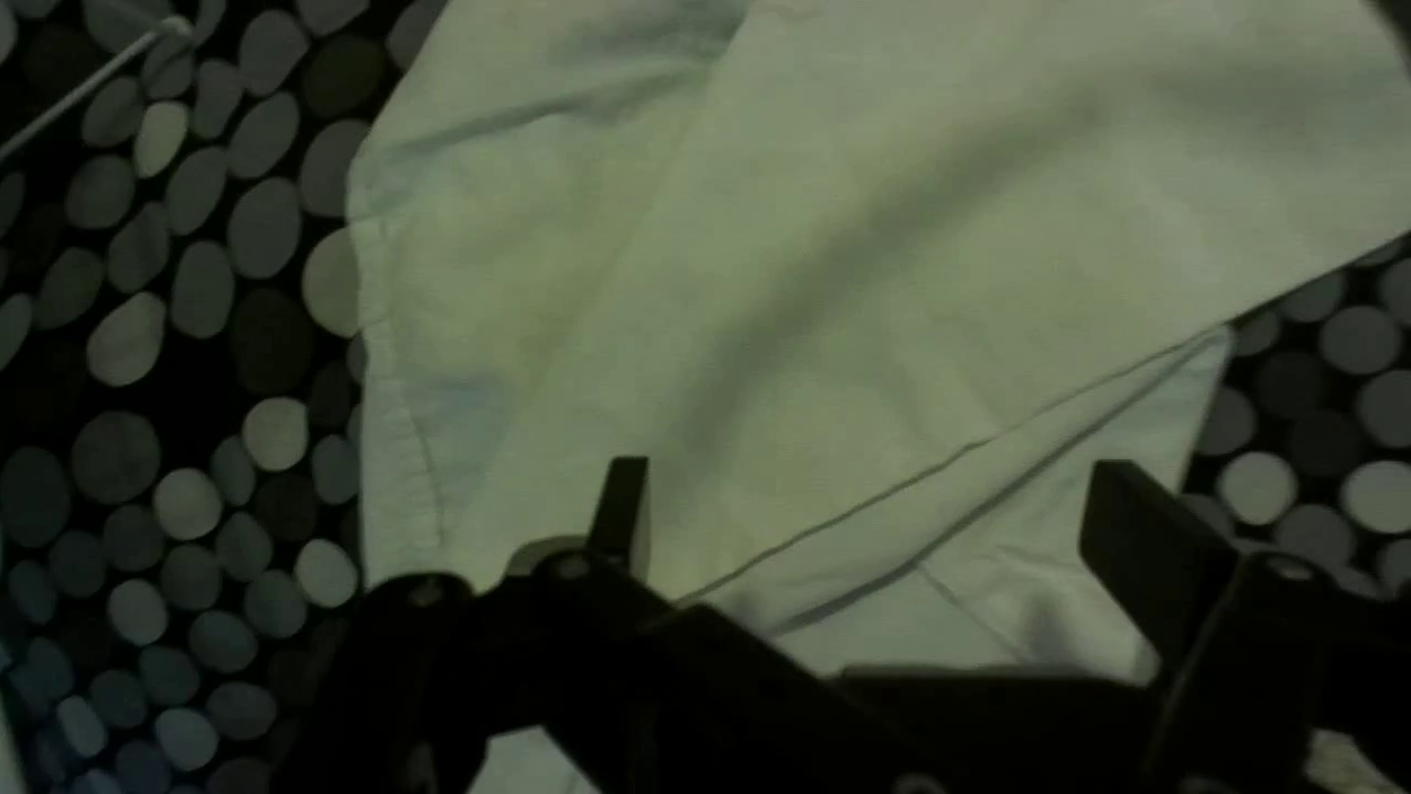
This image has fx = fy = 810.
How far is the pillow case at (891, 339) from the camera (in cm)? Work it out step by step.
Physical size ≈ 30.9 cm
Edges: (365, 339), (1229, 339)
Size in the image = 1229 - 365 = 864 px
Depth = focal length * physical size / size in the image = 810 * 30.9 / 864 = 29.0 cm
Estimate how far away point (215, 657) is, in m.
0.367
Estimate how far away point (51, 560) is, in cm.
38.1
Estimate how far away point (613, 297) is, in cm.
30.9
